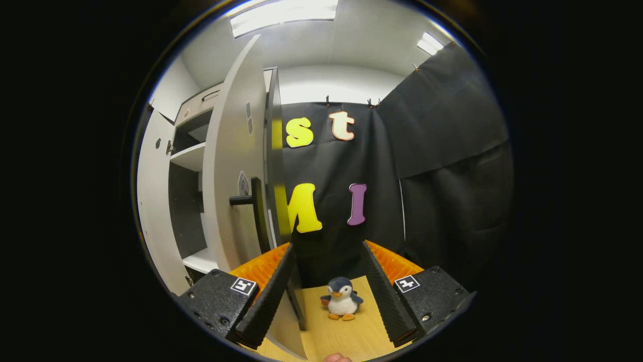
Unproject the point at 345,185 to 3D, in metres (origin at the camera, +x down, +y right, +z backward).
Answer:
(-0.057, 0.154, -0.974)

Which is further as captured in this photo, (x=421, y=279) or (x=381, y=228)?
(x=381, y=228)

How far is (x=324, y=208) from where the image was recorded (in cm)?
95.2

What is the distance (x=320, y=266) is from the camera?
37.23 inches

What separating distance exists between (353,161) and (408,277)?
974 millimetres

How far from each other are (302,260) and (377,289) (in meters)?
0.96

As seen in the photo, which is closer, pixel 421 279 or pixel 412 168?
pixel 421 279

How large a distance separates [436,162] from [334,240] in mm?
860

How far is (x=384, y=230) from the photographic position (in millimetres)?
994

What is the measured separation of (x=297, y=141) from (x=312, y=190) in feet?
1.26

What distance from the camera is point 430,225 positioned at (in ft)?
2.49

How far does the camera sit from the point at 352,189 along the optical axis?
979mm

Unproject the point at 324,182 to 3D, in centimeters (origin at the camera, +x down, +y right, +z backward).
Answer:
(-7.6, 1.8, -94.5)

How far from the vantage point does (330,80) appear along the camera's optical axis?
1.02 m

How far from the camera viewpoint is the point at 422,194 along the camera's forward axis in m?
0.81

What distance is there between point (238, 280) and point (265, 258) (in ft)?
0.15

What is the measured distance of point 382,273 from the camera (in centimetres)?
8.9

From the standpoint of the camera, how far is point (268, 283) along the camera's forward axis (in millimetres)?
79

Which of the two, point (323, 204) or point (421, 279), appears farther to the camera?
point (323, 204)

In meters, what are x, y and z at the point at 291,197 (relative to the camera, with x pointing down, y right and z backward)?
(0.033, -0.185, -0.921)

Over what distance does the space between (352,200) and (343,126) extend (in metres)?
0.60
